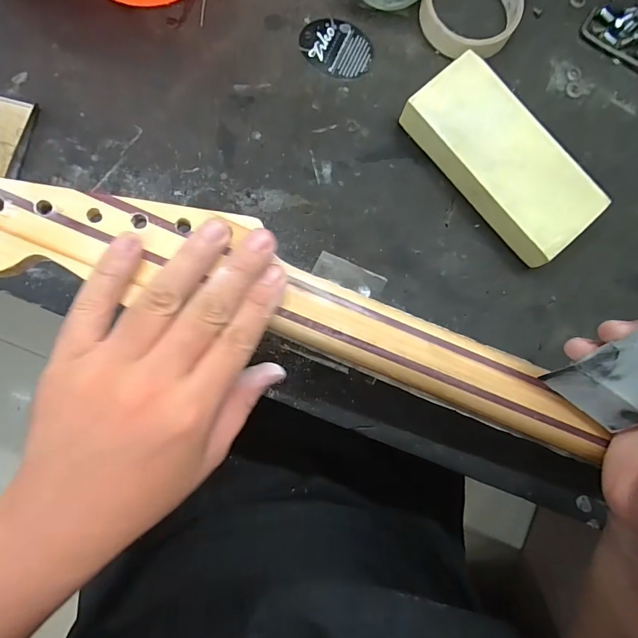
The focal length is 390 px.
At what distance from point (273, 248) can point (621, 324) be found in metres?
0.197

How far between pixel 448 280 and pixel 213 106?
0.812 feet

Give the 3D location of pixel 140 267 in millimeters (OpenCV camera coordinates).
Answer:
(-101, -29, 221)

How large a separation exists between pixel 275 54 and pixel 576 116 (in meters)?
0.275

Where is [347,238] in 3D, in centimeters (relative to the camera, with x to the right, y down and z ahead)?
(2.4, -6.7, 32.9)

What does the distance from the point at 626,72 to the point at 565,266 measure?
0.197m

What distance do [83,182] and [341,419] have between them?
0.285 meters

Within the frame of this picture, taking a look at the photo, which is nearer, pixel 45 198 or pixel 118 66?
pixel 45 198

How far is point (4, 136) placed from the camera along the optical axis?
31.4 cm

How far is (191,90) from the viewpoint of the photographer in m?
0.331

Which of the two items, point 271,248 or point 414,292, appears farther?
point 414,292

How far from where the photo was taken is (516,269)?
0.335 m

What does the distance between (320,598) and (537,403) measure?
195 mm

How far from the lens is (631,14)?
1.160 feet

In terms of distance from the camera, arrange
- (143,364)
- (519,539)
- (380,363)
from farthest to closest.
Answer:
(519,539)
(380,363)
(143,364)

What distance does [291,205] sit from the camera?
1.078ft

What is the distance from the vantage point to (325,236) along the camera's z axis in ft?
1.076

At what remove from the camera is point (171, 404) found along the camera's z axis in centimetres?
19.2

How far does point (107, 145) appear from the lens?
1.063 ft

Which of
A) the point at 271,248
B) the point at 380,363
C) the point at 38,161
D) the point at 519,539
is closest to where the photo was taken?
the point at 271,248

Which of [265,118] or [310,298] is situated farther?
[265,118]

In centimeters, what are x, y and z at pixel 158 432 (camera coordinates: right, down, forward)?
(-7.8, 5.5, 18.9)

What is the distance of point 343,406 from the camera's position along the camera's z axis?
12.51 inches
